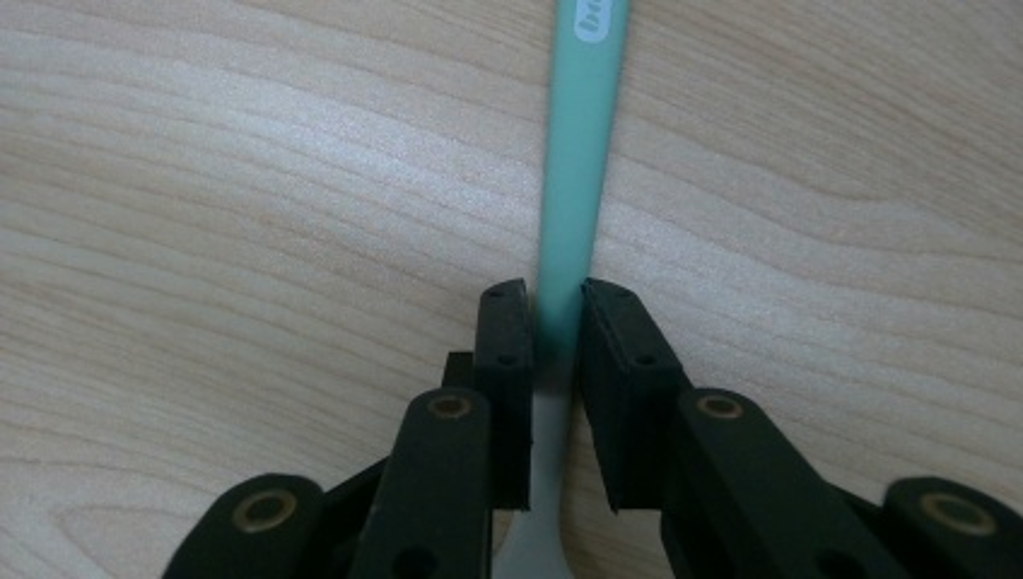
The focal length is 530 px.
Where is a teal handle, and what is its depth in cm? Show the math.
Position in the image: (592, 30)
Edge pixels: (546, 177), (601, 184)
Apparent size = sqrt((601 - 546)^2 + (184 - 177)^2) = 55 px
Physical size: about 1.0 cm
Depth = focal length * physical size / apparent size = 530 * 1.0 / 55 = 9.6 cm
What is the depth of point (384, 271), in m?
0.11
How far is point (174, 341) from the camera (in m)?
0.12
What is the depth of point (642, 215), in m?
0.11
